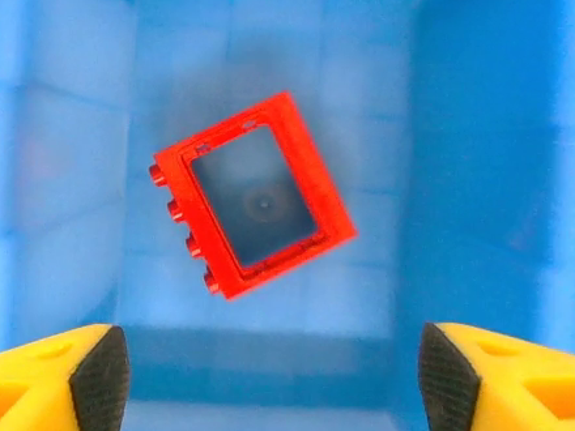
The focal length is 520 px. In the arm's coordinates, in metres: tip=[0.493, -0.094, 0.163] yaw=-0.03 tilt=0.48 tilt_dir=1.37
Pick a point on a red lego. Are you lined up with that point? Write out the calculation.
Red lego: pixel (251, 184)
Going straight down, the gripper lands at: (244, 242)
Gap right in the picture ≈ 0.003 m
Gap up in the picture ≈ 0.025 m
Picture right, in the arm's axes = (cos(yaw), sin(yaw)) = (cos(-0.03), sin(-0.03)) = (1.000, -0.030)
Picture up, in the arm's axes = (-sin(yaw), cos(yaw)) = (0.030, 1.000)
Move = gap right × picture right + gap up × picture up = 0.003 × (1.000, -0.030) + 0.025 × (0.030, 1.000) = (0.004, 0.025) m
Target = tip + move = (0.493, -0.094) + (0.004, 0.025) = (0.497, -0.069) m
Distance to move = √(0.004² + 0.025²) = 0.025 m
Lined up (within 0.02 m)? 0.025 ≥ 0.02, so no
